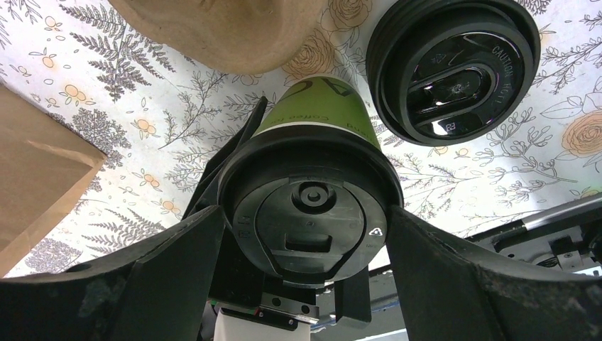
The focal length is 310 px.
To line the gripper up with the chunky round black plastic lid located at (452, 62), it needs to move 77 millimetres to the right.
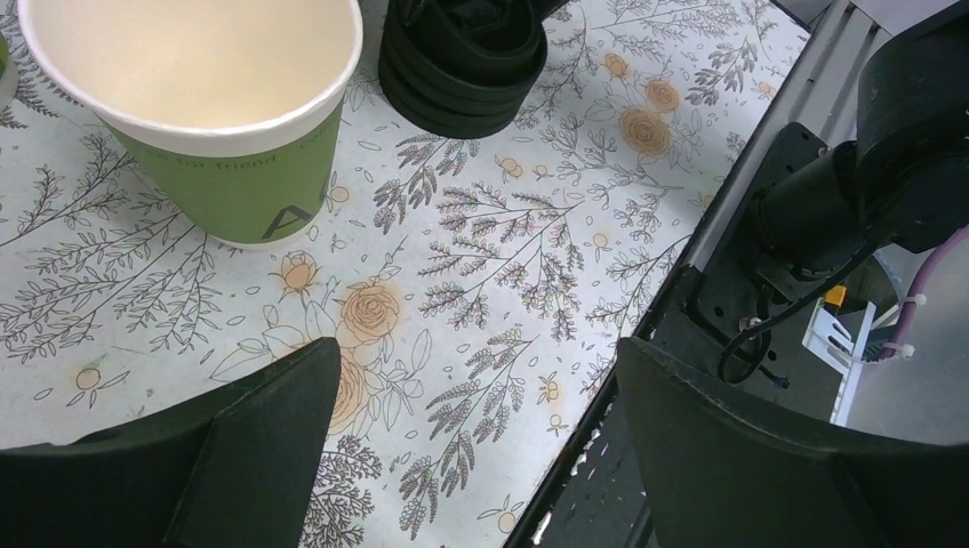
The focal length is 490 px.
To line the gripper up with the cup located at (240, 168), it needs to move 76 millimetres to the left.
